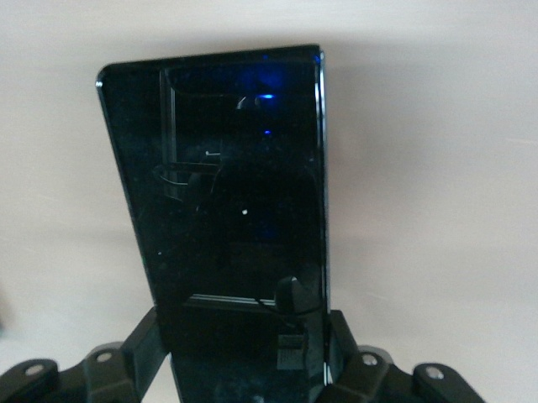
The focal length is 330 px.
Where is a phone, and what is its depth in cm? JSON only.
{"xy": [217, 134], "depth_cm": 10.4}
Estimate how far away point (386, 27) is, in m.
0.132
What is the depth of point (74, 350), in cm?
23.8
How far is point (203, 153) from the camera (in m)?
0.107
